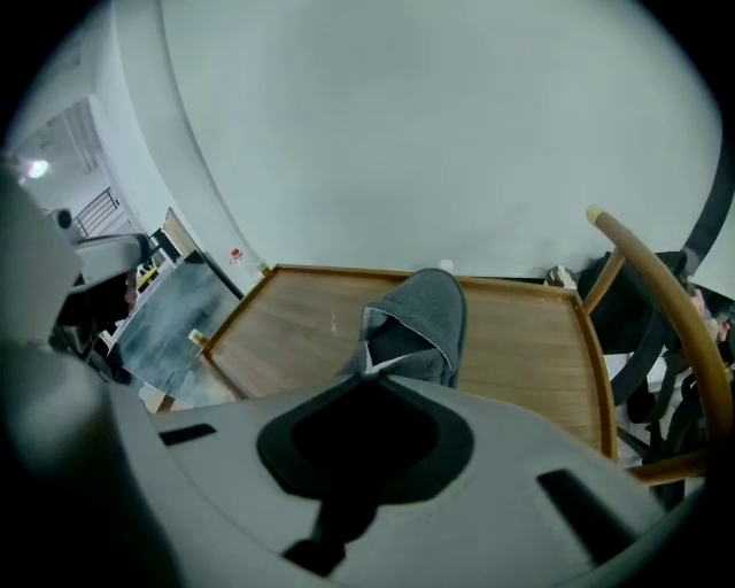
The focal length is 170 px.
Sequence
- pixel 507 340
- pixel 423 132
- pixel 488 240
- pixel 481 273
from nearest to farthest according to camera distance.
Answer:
pixel 507 340
pixel 423 132
pixel 488 240
pixel 481 273

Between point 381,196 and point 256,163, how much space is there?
1.297ft

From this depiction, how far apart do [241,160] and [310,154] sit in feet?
0.864

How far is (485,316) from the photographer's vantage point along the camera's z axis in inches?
8.23

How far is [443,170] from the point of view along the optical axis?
31.0 centimetres

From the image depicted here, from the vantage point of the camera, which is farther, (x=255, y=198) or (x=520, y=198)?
(x=255, y=198)

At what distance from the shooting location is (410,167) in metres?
0.326

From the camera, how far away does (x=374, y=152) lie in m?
0.322

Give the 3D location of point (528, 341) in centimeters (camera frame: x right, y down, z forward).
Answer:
(19.6, 6.6, 16.6)

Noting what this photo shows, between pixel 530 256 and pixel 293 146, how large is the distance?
683 mm

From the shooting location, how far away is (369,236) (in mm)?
490

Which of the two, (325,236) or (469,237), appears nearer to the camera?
(469,237)

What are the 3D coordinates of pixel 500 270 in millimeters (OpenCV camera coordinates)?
(371, -52, 429)

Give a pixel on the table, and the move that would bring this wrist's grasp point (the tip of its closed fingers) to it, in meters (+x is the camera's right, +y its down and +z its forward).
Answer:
[287,322], offset (-0.143, 0.008, 0.186)

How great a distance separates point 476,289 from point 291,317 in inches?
12.45

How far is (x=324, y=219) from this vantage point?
0.489 m

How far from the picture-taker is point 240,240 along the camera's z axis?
23.96 inches

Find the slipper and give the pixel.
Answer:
(418,329)

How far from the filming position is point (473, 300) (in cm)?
23.1
